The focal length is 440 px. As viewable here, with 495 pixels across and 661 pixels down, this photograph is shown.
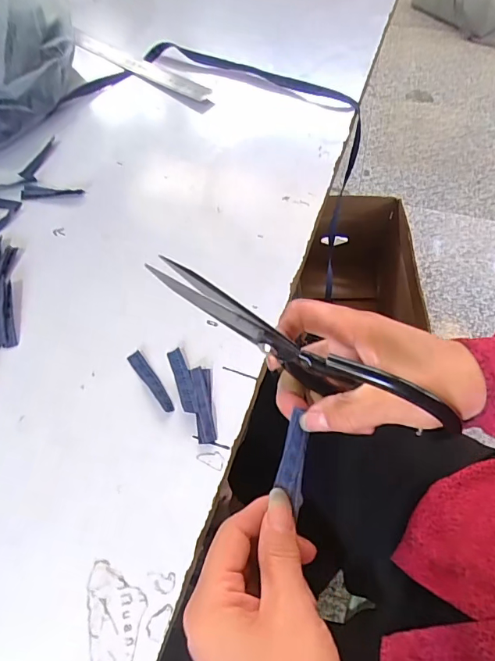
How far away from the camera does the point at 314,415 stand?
25.9 cm

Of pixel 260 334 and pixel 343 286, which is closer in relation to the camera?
pixel 260 334

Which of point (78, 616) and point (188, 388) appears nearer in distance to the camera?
point (78, 616)

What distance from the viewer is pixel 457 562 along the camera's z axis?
38.7 cm

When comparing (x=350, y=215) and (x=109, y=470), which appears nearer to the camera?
(x=109, y=470)

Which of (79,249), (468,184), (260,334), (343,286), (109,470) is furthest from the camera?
(468,184)

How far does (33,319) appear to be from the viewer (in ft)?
1.159

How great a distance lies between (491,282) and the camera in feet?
4.346

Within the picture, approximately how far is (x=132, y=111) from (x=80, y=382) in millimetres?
327

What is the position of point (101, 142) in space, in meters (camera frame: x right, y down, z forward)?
(-0.154, -0.199, 0.467)

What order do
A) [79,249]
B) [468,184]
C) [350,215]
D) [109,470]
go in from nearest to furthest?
[109,470]
[79,249]
[350,215]
[468,184]

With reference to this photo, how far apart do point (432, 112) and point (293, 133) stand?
1.516m

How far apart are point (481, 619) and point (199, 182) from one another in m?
0.442

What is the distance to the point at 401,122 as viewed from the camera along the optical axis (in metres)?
1.692

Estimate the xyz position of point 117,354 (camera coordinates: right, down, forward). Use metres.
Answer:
(-0.100, 0.018, 0.341)

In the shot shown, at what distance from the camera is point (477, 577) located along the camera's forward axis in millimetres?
358

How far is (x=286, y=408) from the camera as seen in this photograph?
27.8 cm

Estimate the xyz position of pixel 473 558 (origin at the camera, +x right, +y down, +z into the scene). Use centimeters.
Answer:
(19.2, 19.4, 37.6)

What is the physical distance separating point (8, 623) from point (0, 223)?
320 mm

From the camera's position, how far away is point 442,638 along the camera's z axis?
361 mm

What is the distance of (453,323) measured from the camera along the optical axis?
123.6 centimetres

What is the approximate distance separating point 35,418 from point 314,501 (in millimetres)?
386

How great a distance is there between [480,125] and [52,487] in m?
1.905
